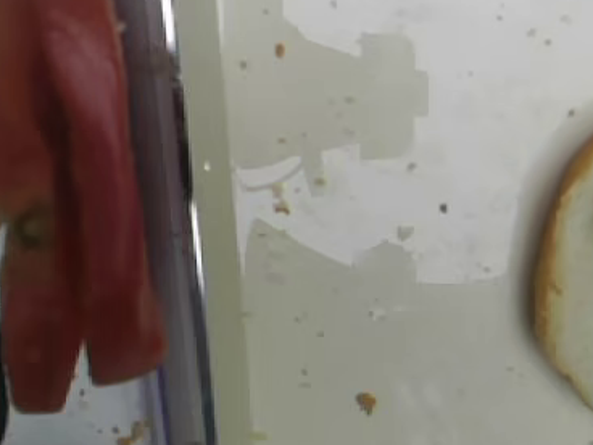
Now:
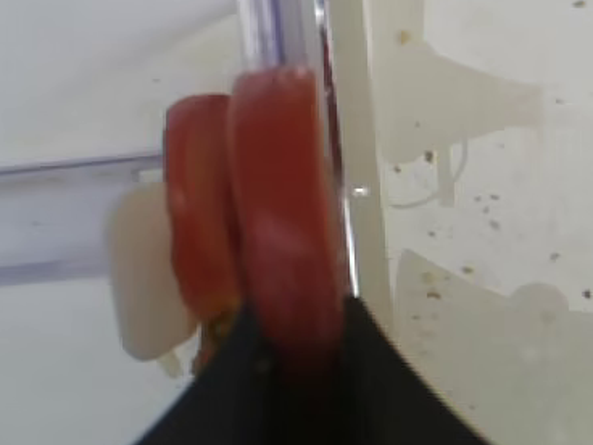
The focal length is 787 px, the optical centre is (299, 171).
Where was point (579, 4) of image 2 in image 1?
out of view
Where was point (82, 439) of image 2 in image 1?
out of view
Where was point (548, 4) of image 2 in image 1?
out of view
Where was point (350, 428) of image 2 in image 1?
on the gripper
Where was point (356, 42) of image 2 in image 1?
out of view
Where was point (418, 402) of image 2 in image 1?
on the gripper
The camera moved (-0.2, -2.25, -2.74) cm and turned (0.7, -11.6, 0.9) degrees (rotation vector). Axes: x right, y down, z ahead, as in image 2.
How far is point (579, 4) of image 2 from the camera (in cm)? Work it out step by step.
Same point in image 1: out of view, so can't triangulate
Estimated depth ≈ 19.9 cm
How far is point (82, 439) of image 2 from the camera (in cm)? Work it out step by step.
Same point in image 1: out of view, so can't triangulate
Estimated depth ≈ 24.6 cm
